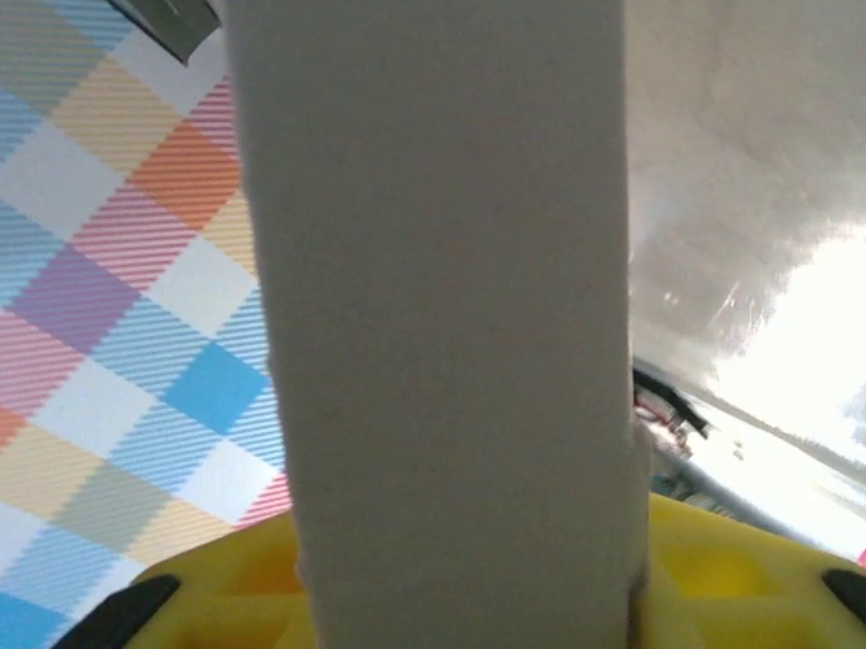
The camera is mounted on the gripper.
Depth aside, aligning with the box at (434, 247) needs a move of 0.6 centimetres to the left and 5.3 centimetres up.
